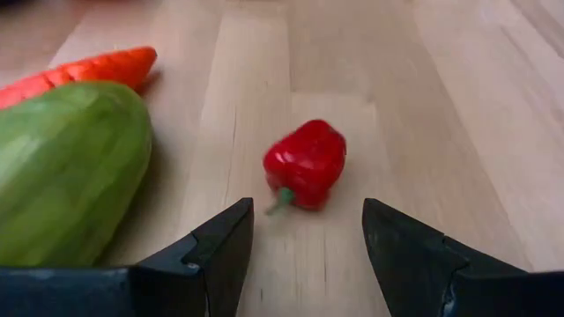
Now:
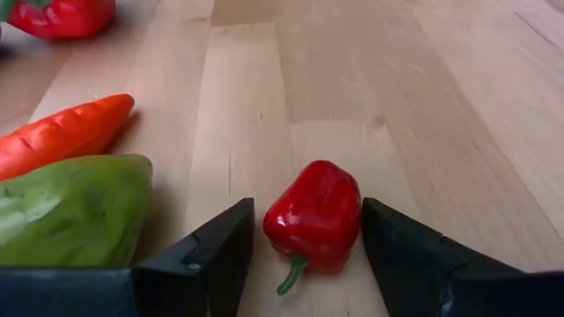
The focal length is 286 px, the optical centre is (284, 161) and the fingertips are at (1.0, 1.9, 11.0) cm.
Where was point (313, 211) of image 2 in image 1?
[306, 155]
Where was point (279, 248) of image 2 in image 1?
[273, 181]
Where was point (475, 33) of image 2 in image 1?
[464, 39]
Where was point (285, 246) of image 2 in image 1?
[278, 178]
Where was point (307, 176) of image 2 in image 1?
[305, 128]
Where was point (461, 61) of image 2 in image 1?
[448, 61]
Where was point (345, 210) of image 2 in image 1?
[331, 159]
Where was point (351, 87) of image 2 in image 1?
[348, 70]
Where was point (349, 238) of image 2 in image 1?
[330, 180]
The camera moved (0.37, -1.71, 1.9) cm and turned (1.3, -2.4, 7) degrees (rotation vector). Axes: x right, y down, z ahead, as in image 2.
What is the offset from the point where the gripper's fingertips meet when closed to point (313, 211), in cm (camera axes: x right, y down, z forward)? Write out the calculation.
In image 1: (306, 155)
Lens distortion: small
Corrected for the turn = (306, 155) rotated by (-1.3, 2.4, -7) degrees = (318, 158)
Disparity in y = 158 − 211 = -53 px
Pixels from centre = 158 − 161 = -3 px
Depth = (focal length × move down − pixels from centre × move ahead) / disparity = (286 × (-1.71) − (-3) × 1.9) / (-53) = (-489.06 − (-5.7)) / (-53) = -483.36 / (-53) = 9.1 cm
Right of the camera = (x − centre x) × depth / focal length = (313 − 284) × 9.1 / 286 = 0.9 cm
Down from the camera = (y − centre y) × depth / focal length = (211 − 161) × 9.1 / 286 = 1.6 cm
Offset = (right, down, depth) − fingertips = (0.9, 1.6, 9.1) − (1.0, 1.9, 11.0) = (-0.1, -0.3, -1.9) cm
Between the fingers? yes
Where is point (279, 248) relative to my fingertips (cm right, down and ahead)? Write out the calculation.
In image 1: (273, 181)
Lens distortion: small
Corrected for the turn = (273, 181) rotated by (-1.3, 2.4, -7) degrees = (288, 188)
Disparity in y = 188 − 248 = -60 px
Pixels from centre = 188 − 161 = 27 px
Depth = (focal length × move down − pixels from centre × move ahead) / disparity = (286 × (-1.71) − 27 × 1.9) / (-60) = (-489.06 − 51.3) / (-60) = -540.36 / (-60) = 9.0 cm
Right of the camera = (x − centre x) × depth / focal length = (279 − 284) × 9.0 / 286 = -0.2 cm
Down from the camera = (y − centre y) × depth / focal length = (248 − 161) × 9.0 / 286 = 2.7 cm
Offset = (right, down, depth) − fingertips = (-0.2, 2.7, 9.0) − (1.0, 1.9, 11.0) = (-1.2, 0.8, -2.0) cm
Between the fingers? yes
